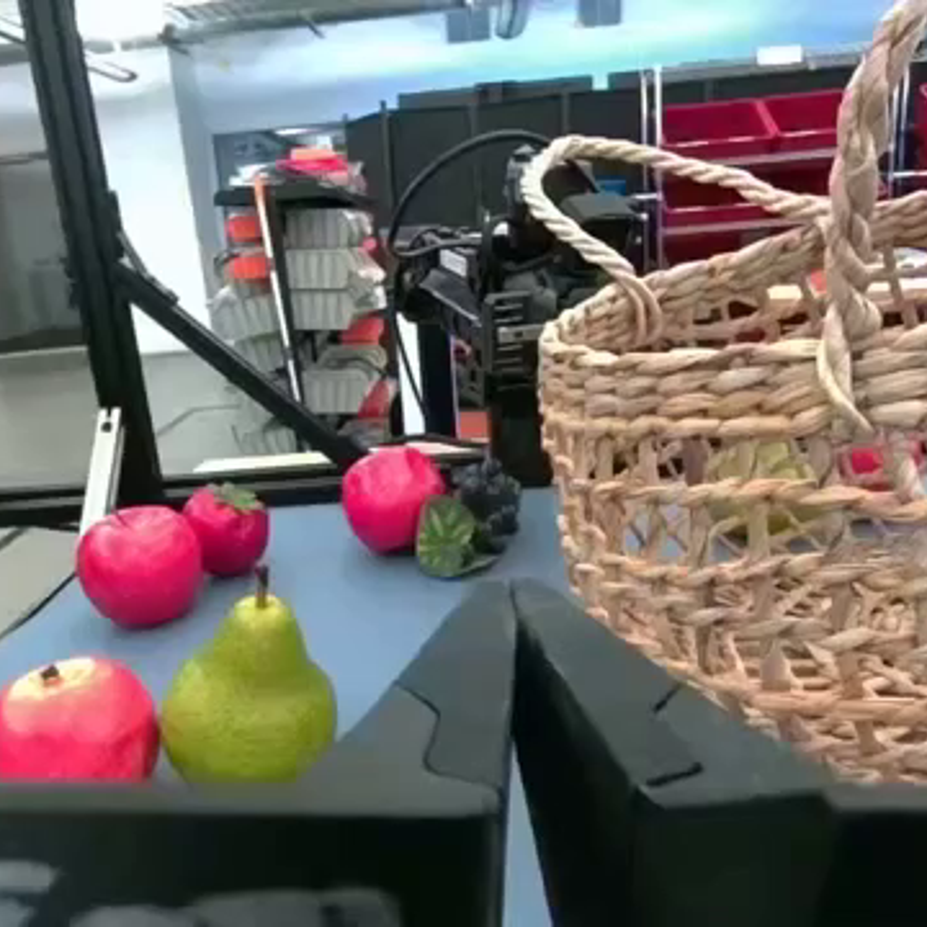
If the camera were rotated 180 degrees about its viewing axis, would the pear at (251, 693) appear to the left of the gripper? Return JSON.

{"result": "no"}

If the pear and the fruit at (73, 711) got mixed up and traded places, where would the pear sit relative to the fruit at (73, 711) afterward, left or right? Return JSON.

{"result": "left"}

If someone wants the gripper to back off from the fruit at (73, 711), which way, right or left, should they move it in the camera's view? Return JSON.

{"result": "right"}

